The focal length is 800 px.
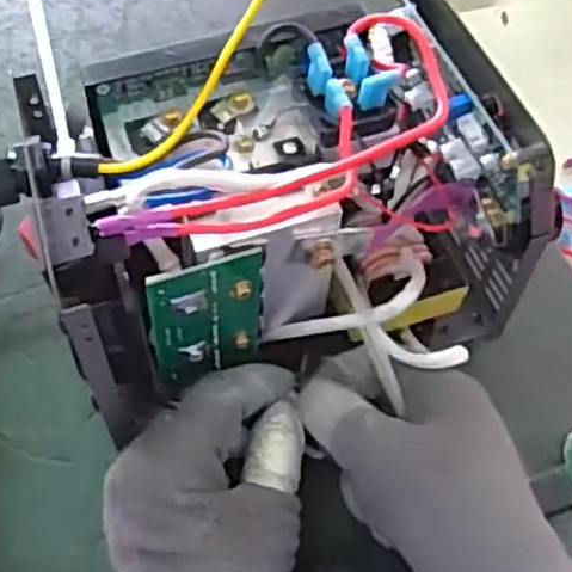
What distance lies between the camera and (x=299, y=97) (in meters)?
0.346

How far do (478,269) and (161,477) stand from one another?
20.6cm

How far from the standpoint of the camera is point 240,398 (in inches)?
13.85

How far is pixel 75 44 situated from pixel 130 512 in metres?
0.353

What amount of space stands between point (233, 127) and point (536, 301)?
0.216m

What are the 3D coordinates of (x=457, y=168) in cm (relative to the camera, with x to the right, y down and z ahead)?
(7.5, -5.3, 36.4)

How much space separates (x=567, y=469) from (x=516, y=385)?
48mm

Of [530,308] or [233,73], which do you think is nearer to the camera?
[233,73]

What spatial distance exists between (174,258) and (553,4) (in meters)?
0.554

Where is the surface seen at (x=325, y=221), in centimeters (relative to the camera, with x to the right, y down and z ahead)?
(1.5, -2.7, 32.7)

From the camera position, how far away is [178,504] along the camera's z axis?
0.318m

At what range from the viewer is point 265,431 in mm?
366

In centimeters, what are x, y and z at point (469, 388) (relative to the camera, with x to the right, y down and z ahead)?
(7.6, 4.1, 35.8)

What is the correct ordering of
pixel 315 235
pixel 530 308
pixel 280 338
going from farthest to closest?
pixel 530 308, pixel 280 338, pixel 315 235

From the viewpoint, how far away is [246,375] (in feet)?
1.175

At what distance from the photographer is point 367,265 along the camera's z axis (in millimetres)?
385

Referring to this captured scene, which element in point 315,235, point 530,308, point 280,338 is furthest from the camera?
point 530,308

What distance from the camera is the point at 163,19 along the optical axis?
0.556 meters

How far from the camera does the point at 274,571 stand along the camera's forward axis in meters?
0.337

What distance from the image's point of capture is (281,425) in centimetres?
36.7

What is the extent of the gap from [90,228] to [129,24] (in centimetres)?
32.5

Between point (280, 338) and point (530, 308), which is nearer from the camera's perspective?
point (280, 338)

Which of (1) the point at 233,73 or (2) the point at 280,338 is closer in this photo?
(1) the point at 233,73
